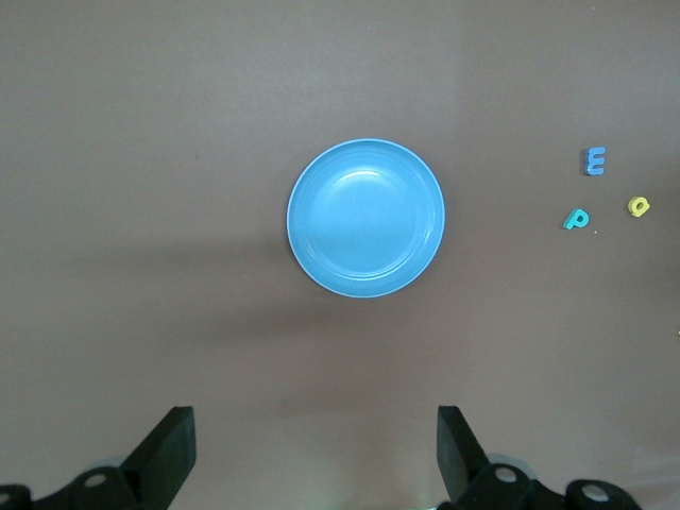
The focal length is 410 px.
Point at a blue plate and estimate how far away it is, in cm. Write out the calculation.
Pixel: (367, 202)
Endpoints: (366, 139), (366, 296)
Span in the image = 296 - 139 = 157 px
Physical span ≈ 19.7 cm
Depth = focal length * physical span / span in the image = 410 * 19.7 / 157 = 51.4 cm
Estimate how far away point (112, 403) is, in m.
0.54
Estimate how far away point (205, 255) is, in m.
0.51
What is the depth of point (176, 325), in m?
0.53
